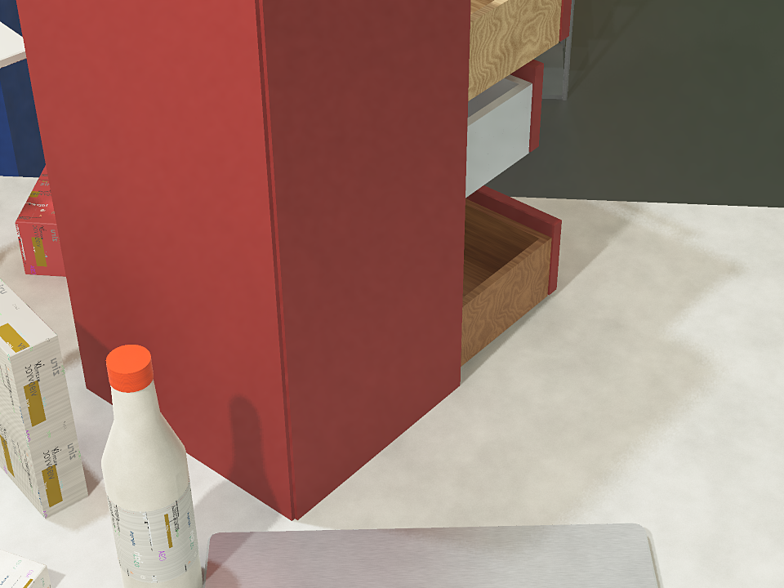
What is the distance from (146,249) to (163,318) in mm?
64

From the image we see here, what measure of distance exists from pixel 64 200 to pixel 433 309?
0.312m

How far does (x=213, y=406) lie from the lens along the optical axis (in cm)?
118.2

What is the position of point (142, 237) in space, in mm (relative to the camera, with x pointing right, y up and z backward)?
(-190, 43, -1127)

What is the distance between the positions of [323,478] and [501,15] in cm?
39.4

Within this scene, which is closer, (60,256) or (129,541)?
(129,541)

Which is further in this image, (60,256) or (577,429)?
(60,256)

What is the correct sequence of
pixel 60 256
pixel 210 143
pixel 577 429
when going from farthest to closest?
pixel 60 256, pixel 577 429, pixel 210 143

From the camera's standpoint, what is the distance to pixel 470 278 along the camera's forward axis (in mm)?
1424

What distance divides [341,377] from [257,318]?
10.8 cm

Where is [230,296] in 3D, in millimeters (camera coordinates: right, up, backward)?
(-119, -2, -1086)

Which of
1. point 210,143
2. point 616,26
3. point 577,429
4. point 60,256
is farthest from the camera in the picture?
point 616,26

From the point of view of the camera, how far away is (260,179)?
99.1cm

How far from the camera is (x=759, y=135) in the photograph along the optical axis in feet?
9.235

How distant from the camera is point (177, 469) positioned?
103.8cm

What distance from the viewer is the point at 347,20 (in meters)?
0.979

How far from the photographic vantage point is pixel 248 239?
1035 millimetres

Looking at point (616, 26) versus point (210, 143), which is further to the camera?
point (616, 26)

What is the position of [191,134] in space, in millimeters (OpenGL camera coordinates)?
(-138, 110, -1018)

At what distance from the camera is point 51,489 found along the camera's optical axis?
118.1 centimetres

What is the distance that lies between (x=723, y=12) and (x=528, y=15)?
2160mm

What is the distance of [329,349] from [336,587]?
0.590 ft

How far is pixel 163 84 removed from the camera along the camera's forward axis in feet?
3.318
